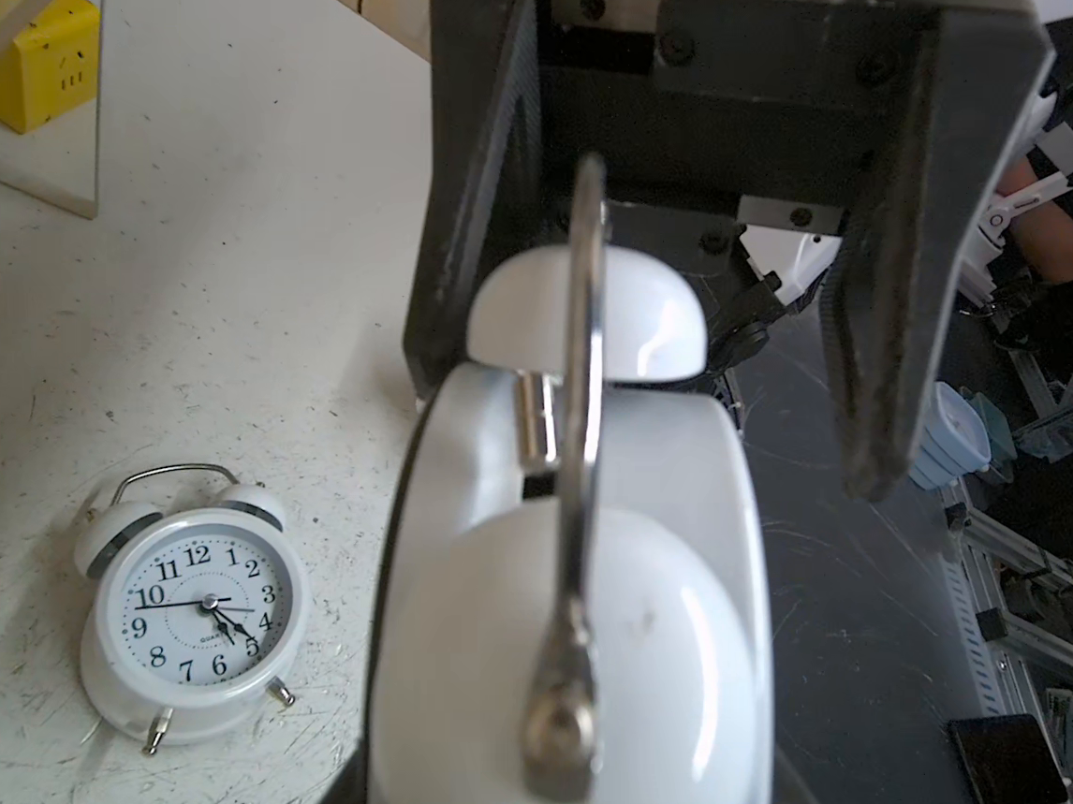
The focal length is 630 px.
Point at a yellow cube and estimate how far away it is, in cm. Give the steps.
Location: (36, 83)
Edges: (2, 120), (98, 22)
Size in the image = √((98 - 2)² + (120 - 22)²) = 137 px
Physical size ≈ 7.5 cm
Distance from the camera = focal length · physical size / size in the image = 630 · 7.5 / 137 = 34.5 cm
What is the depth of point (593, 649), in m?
0.06
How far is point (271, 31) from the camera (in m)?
0.52
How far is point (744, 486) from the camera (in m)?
0.08
